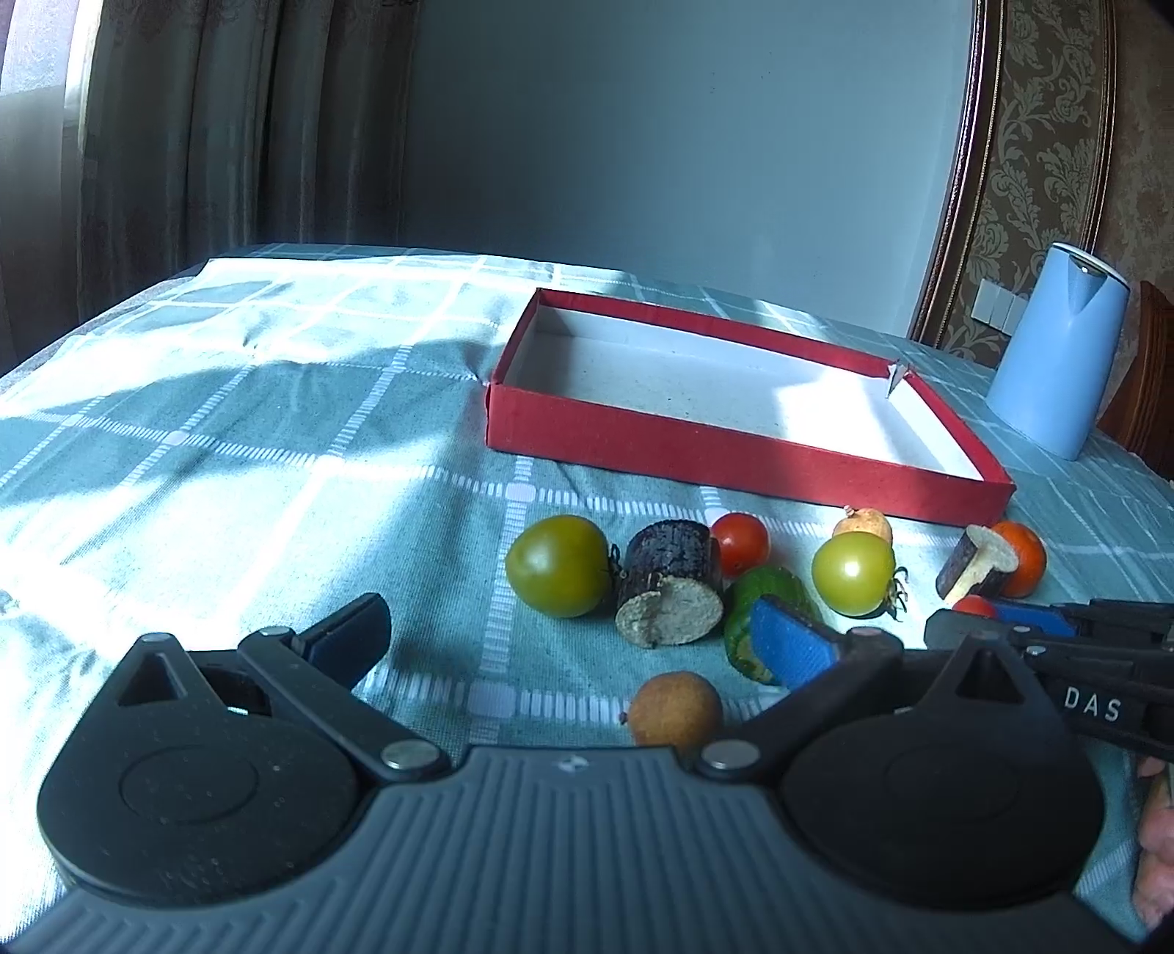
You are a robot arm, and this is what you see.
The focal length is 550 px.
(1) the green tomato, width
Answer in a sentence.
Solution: Width-wise, the green tomato comes in at 0.034 m.
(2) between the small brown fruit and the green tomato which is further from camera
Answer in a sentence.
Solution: Of the small brown fruit and the green tomato, the one sitting further away is the green tomato.
